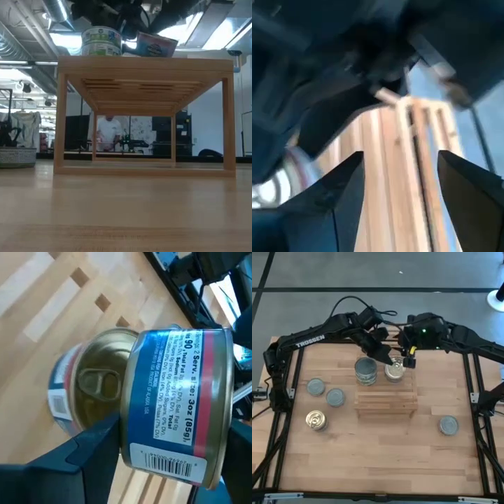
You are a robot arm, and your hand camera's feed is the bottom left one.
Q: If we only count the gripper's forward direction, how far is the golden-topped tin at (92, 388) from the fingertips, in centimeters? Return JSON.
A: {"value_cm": 3.3}
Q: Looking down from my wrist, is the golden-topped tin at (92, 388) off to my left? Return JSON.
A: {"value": true}
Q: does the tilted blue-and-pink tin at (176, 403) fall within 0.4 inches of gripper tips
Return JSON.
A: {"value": false}
